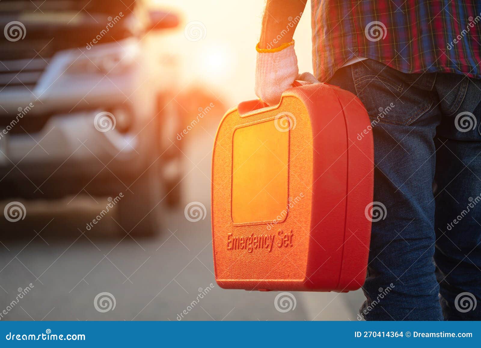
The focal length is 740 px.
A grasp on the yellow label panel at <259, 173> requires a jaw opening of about 10 centimetres.
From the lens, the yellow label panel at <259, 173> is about 129 centimetres away.
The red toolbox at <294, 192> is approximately 26 centimetres in width.
